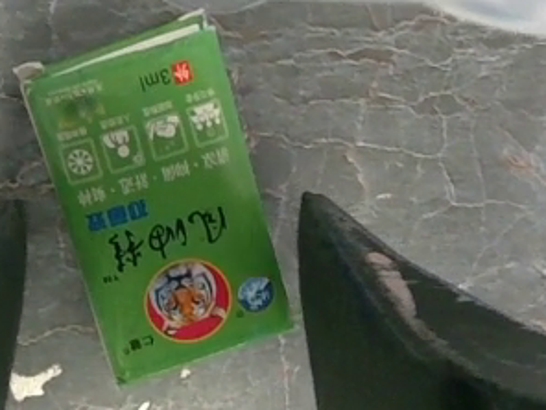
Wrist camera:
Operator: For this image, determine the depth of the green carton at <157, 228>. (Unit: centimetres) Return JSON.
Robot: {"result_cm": 13.6}
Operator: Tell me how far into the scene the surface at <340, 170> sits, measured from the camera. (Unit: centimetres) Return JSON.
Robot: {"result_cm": 16.4}
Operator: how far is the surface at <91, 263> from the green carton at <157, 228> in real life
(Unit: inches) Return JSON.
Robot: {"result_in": 0.5}
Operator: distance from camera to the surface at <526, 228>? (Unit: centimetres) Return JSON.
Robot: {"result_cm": 17.7}
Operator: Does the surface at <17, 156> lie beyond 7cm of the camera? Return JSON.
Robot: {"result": true}
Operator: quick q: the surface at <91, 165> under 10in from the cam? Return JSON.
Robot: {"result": true}
